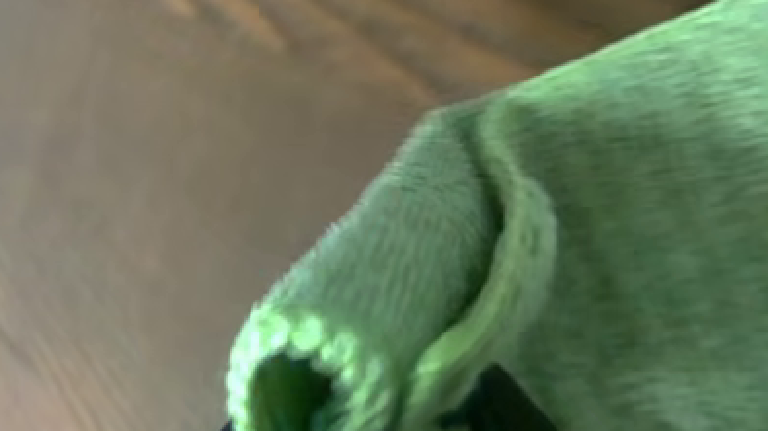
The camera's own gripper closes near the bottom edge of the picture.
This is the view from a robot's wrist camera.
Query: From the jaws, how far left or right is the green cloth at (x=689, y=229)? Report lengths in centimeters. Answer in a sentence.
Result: In the left-right direction, the green cloth at (x=689, y=229) is displaced from the claw by 6 cm to the right.
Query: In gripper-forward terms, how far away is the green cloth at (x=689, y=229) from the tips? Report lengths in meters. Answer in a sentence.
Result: The approach-axis offset between the TCP and the green cloth at (x=689, y=229) is 0.04 m.
